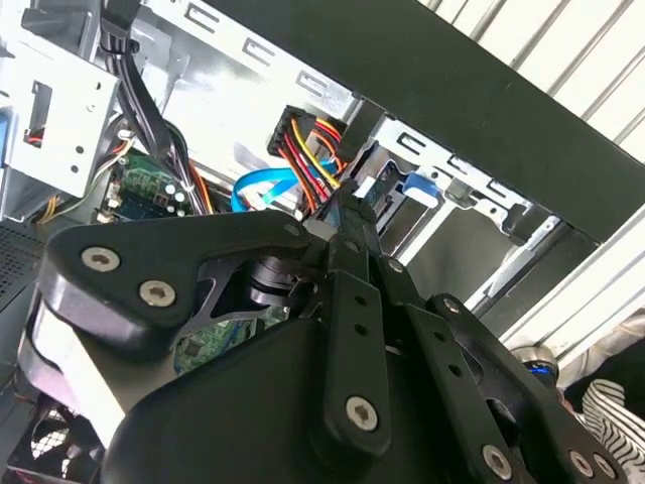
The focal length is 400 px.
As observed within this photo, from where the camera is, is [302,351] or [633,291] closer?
[302,351]

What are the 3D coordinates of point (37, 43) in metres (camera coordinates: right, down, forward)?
(-0.107, -0.074, 0.149)

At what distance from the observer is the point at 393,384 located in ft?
0.272

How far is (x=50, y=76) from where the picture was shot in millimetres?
155

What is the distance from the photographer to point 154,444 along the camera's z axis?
2.04 inches

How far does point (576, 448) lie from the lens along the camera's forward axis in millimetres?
82

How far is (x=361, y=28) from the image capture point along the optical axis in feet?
0.454

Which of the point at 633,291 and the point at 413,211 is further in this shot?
the point at 633,291

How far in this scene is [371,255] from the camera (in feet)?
0.437

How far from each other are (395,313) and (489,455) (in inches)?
1.73

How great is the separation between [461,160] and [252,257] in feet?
0.353

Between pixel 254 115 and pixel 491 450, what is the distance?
302 millimetres

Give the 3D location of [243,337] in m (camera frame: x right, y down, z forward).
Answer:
(-0.074, 0.093, 0.385)

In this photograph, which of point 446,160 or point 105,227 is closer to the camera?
point 105,227

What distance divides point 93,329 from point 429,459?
0.062m

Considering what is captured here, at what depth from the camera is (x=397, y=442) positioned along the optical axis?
70 millimetres

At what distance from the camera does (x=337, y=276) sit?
0.315ft
